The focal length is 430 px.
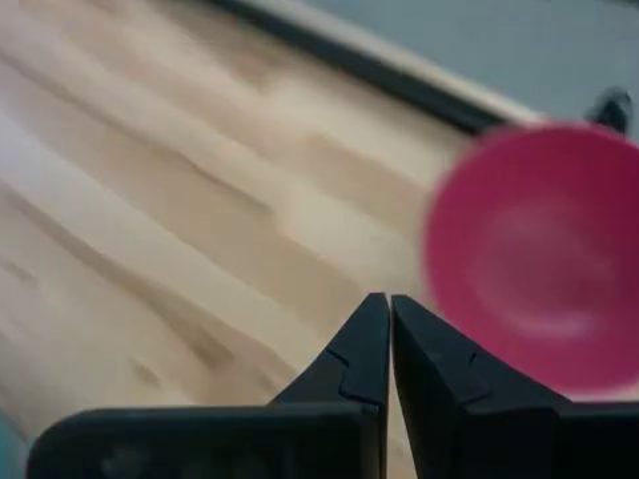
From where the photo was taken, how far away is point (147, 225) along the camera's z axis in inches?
14.12

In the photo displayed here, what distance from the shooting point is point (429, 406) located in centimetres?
7.4

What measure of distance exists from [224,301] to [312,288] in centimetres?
6.6

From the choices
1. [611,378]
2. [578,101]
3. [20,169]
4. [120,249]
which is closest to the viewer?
[611,378]

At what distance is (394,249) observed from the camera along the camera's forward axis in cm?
31.3

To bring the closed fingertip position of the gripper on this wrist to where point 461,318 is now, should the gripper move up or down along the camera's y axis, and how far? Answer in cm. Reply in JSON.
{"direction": "down", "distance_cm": 2.8}

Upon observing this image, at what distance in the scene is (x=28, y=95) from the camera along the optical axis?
0.424 metres

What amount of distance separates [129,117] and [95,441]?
0.405m

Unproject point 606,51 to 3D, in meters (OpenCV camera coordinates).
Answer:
(0.896, -0.589, 1.269)

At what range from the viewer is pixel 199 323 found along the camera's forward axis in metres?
0.326

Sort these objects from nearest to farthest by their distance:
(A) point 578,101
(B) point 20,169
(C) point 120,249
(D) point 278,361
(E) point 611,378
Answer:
(E) point 611,378, (D) point 278,361, (C) point 120,249, (B) point 20,169, (A) point 578,101

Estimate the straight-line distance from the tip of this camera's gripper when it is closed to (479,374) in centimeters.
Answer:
4.4

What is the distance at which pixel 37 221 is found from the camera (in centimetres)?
38.0

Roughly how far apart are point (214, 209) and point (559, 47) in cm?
140.4

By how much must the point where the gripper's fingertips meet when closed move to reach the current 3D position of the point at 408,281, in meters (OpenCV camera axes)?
(0.043, 0.012, 0.197)

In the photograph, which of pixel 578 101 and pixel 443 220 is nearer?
pixel 443 220

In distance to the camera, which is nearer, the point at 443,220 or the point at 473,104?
the point at 443,220

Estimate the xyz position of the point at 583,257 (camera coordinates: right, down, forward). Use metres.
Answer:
(0.175, 0.012, 0.272)

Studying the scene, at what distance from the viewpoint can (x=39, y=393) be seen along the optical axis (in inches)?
13.17

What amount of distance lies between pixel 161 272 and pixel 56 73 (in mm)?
234

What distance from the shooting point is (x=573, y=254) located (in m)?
0.276

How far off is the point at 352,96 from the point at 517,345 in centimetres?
22.9

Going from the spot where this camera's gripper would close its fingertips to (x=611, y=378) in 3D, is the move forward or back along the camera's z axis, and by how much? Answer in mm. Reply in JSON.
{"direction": "forward", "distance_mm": 102}

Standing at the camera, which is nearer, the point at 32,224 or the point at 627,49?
the point at 32,224

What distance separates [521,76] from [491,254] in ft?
4.104

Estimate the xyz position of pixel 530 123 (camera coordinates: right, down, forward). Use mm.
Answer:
(157, -87, 310)

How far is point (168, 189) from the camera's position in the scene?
1.195ft
